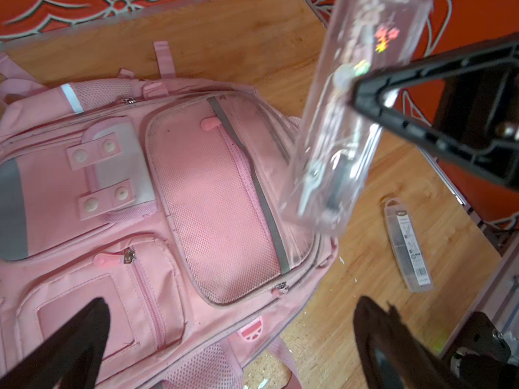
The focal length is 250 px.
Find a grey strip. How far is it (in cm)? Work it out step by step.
Location: (6, 200)
Edge pixels: (1, 164), (12, 260)
Apparent size = √((12 − 1)² + (260 − 164)²) = 97 px
Physical size ≈ 10.2 cm
Depth = focal length × physical size ÷ apparent size = 250 × 10.2 ÷ 97 = 26.3 cm
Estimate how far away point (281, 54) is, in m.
0.515
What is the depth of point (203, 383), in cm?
26.6
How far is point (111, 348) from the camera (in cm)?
25.1
